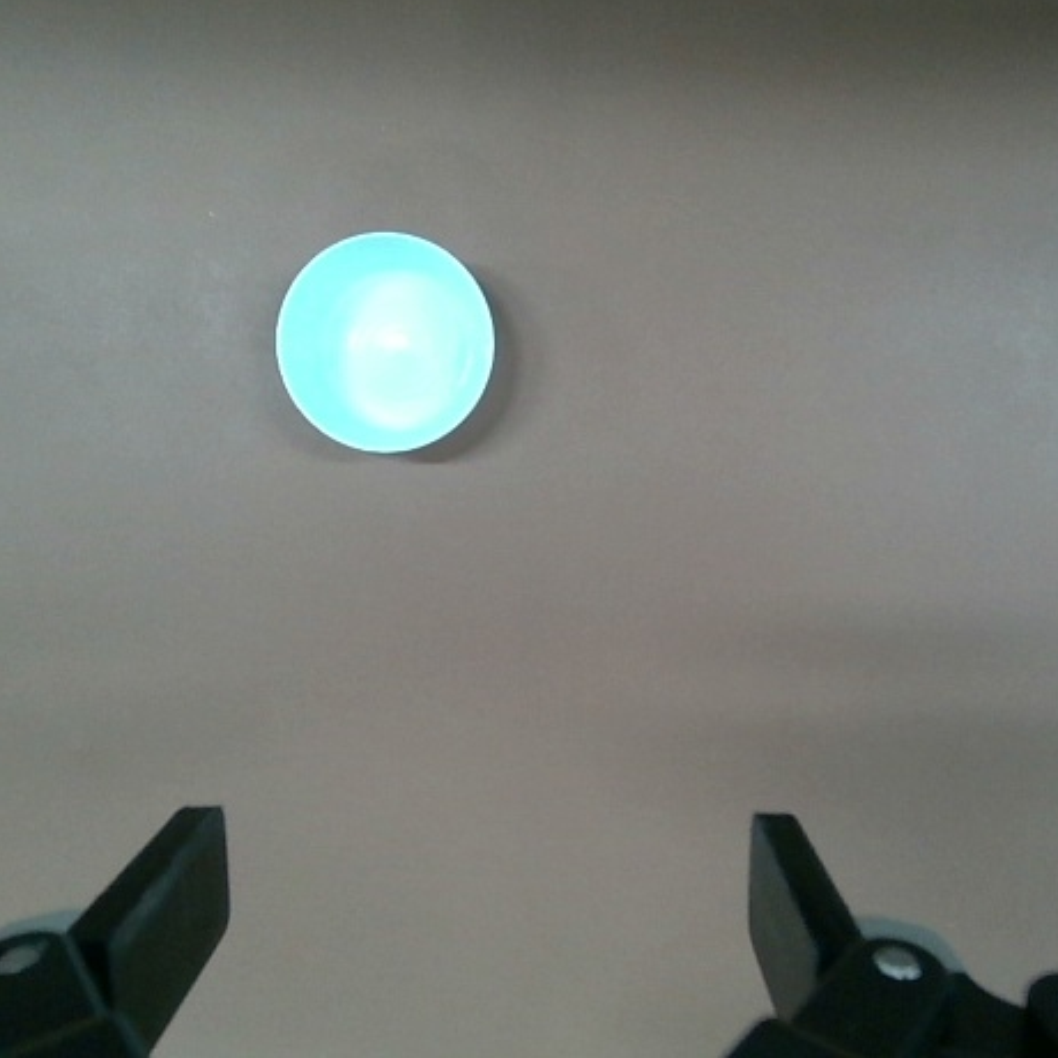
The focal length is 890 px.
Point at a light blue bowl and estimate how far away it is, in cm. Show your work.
Location: (382, 346)
Edges: (385, 233), (385, 451)
Size in pixels = 451 - 233 = 218 px
Physical size ≈ 12.1 cm
Distance from the camera = focal length × physical size / size in pixels = 890 × 12.1 / 218 = 49.4 cm
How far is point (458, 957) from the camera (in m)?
0.551
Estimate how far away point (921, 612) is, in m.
0.535
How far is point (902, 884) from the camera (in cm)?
54.2
